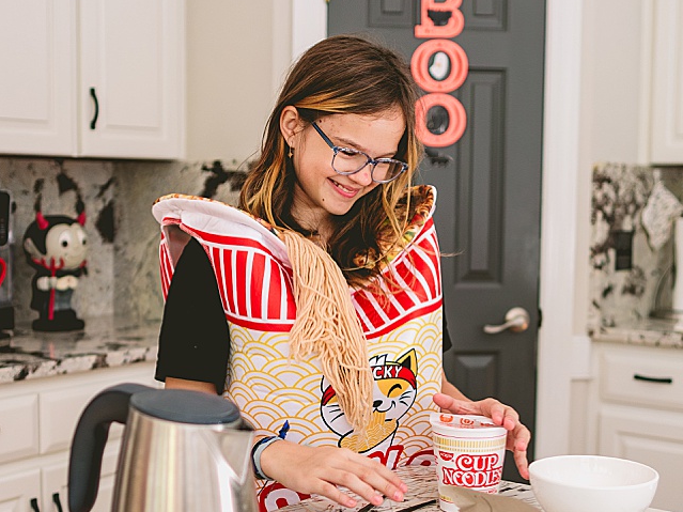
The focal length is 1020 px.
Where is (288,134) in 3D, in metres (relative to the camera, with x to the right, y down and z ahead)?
(-0.09, -0.19, 1.63)

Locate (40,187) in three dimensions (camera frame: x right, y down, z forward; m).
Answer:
(-0.98, -0.22, 3.29)

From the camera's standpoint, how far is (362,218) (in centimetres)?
171

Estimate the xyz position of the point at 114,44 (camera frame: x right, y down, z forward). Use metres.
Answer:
(-0.67, -0.63, 3.04)

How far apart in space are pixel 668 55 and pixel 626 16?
0.19 m

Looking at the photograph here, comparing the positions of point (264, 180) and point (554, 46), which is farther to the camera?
point (554, 46)

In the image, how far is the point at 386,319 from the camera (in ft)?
5.34

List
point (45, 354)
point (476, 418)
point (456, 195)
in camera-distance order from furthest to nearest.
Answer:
point (456, 195) > point (45, 354) > point (476, 418)

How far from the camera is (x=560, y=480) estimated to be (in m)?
1.26

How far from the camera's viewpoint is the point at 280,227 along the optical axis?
5.24 feet

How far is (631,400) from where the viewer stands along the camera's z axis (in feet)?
10.6

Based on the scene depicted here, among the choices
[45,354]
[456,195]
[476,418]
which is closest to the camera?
[476,418]

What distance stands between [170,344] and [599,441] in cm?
214

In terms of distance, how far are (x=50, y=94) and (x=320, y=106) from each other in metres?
1.57

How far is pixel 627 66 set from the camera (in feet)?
11.2

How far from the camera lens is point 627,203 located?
3.45 metres

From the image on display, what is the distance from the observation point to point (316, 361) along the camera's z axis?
151cm

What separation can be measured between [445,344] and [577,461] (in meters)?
0.47

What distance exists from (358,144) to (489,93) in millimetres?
1760

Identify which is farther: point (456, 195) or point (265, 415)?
point (456, 195)

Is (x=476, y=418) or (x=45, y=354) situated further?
(x=45, y=354)

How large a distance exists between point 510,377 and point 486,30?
43.3 inches

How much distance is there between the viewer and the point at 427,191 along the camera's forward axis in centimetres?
177
